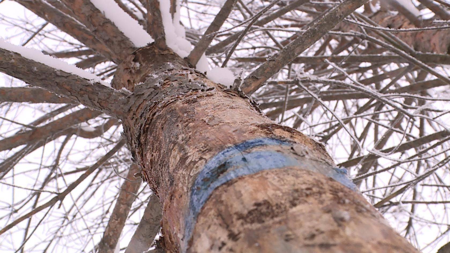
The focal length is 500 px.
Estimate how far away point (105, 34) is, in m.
1.596
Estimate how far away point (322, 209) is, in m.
0.682
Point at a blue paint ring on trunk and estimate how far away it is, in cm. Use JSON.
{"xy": [242, 167], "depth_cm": 77.6}
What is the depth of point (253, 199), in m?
0.715
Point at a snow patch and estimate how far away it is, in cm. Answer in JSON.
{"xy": [221, 76], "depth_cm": 133.9}
